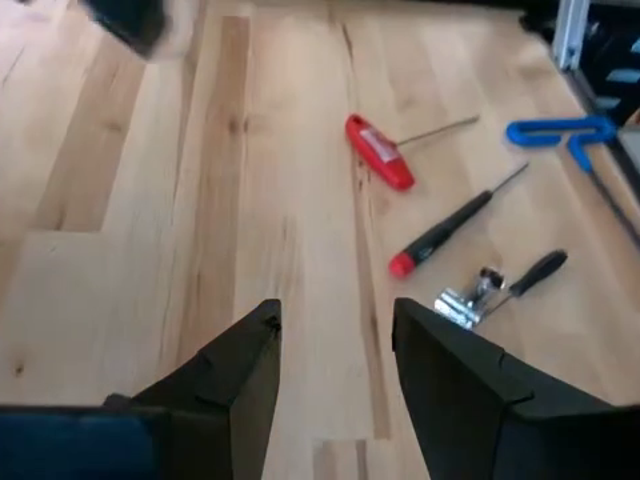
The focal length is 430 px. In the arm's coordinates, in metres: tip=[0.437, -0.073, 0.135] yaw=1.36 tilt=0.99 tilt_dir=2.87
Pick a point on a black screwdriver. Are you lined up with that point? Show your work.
Black screwdriver: at (432, 239)
Where the gripper would land if it went straight down: (302, 441)
Gap right in the picture ≈ 0.085 m
Gap up in the picture ≈ 0.122 m
Picture right, in the arm's axes = (cos(yaw), sin(yaw)) = (cos(1.36), sin(1.36)) = (0.209, 0.978)
Picture up, in the arm's axes = (-sin(yaw), cos(yaw)) = (-0.978, 0.209)
Move = gap right × picture right + gap up × picture up = 0.085 × (0.209, 0.978) + 0.122 × (-0.978, 0.209) = (-0.102, 0.109) m
Goal = tip + move = (0.437, -0.073) + (-0.102, 0.109) = (0.335, 0.036) m
Length of the move = √((-0.102)² + 0.109²) = 0.149 m
Lined up (within 0.02 m)? 0.149 ≥ 0.02, so no
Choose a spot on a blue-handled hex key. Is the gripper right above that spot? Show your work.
Blue-handled hex key: at (534, 134)
Where the gripper would land if it went straight down: (302, 441)
Gap right in the picture ≈ 0.202 m
Gap up in the picture ≈ 0.248 m
Picture right, in the arm's axes = (cos(yaw), sin(yaw)) = (cos(1.36), sin(1.36)) = (0.209, 0.978)
Picture up, in the arm's axes = (-sin(yaw), cos(yaw)) = (-0.978, 0.209)
Move = gap right × picture right + gap up × picture up = 0.202 × (0.209, 0.978) + 0.248 × (-0.978, 0.209) = (-0.200, 0.249) m
Goal = tip + move = (0.437, -0.073) + (-0.200, 0.249) = (0.237, 0.176) m
Length of the move = √((-0.200)² + 0.249²) = 0.319 m
Lined up (within 0.02 m)? 0.319 ≥ 0.02, so no
